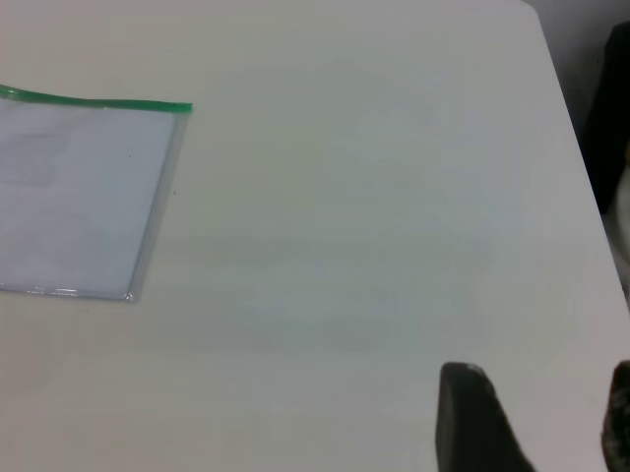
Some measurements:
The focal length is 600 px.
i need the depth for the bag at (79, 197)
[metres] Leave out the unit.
0.530
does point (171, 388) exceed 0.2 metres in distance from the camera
yes
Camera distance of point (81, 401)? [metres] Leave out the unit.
0.432
